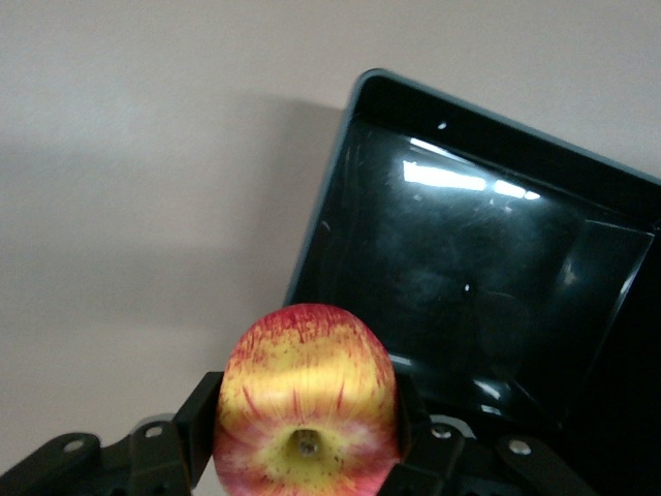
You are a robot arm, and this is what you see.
Please tell me the depth of pixel [439, 254] as seen from the camera. Answer in cm. -> 34.8
Please tell me the depth of pixel [115, 321] as seen from the camera. Answer in cm. -> 33.9
Please tell me the depth of the apple at [305, 402] as seen from the camera. Answer in cm. -> 12.1
Please tell me the depth of pixel [462, 378] as seen from the camera. Answer in cm. -> 37.6
Please tell me the depth of pixel [355, 225] as seen from the camera. Answer in cm. -> 33.6
Please tell me the depth of pixel [477, 202] as seen from the camera. Answer in cm. -> 34.1
Tell me how far it is between pixel [276, 295] and the apple at [305, 402]. Answer in cm. -> 22.9
